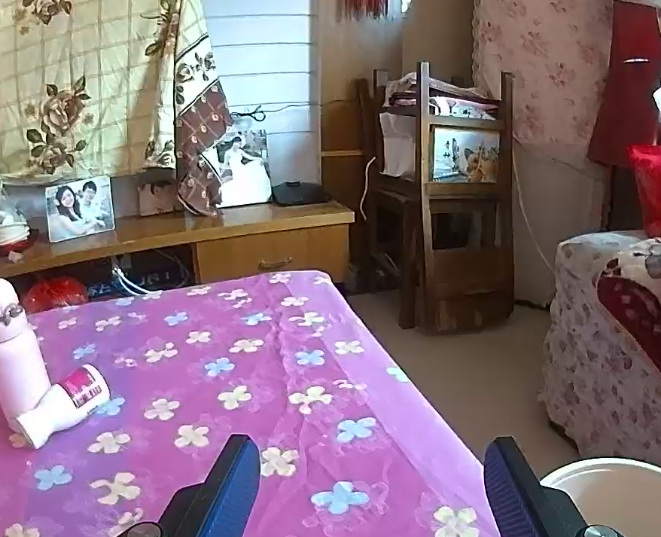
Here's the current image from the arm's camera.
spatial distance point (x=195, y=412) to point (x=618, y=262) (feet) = 2.4
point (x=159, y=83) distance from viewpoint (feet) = 4.5
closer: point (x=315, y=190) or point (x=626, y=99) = point (x=626, y=99)
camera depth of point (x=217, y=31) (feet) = 5.1
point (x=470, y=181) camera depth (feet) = 5.0
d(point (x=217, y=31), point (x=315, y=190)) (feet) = 2.4
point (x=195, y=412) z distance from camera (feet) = 1.5
